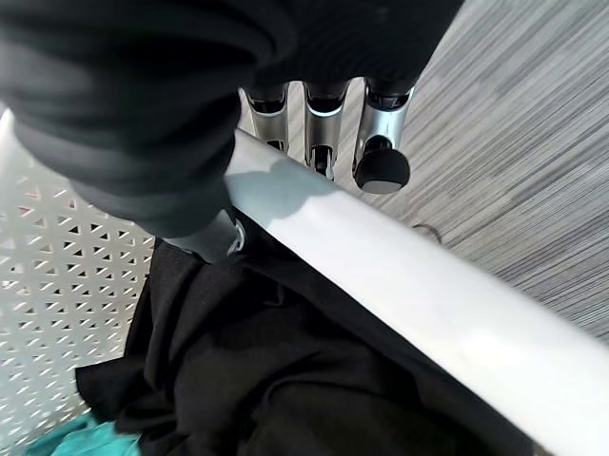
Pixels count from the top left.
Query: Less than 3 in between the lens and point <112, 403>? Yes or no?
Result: no
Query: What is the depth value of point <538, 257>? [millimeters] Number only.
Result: 554
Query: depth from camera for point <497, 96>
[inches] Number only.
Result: 25.6
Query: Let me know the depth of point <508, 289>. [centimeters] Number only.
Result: 7.6
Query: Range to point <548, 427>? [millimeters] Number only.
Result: 66
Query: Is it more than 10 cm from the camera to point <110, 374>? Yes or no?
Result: yes
